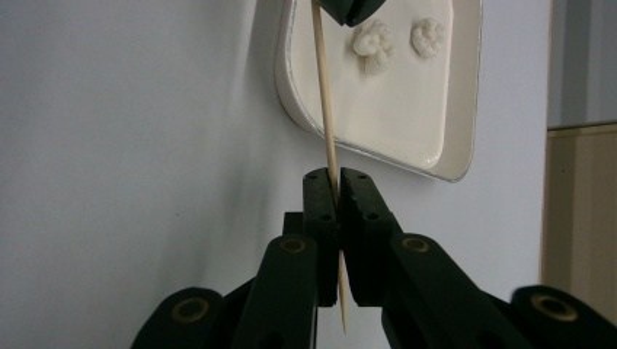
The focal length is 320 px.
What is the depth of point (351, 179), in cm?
8.9
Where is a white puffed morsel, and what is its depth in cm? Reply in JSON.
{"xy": [373, 47], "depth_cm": 14.8}
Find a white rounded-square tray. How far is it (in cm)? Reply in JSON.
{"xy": [403, 109], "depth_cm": 18.2}
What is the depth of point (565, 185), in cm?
109.6
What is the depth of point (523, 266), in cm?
32.0
